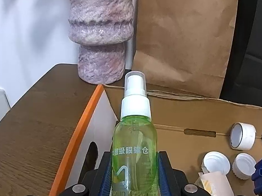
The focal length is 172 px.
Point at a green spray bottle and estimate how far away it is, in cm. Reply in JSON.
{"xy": [135, 174], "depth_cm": 9.6}
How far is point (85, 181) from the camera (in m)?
0.086
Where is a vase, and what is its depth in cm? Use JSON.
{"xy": [101, 27], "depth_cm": 26.6}
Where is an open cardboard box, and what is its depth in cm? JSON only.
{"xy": [194, 113], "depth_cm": 24.5}
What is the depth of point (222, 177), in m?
0.160
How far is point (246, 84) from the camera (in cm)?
29.0
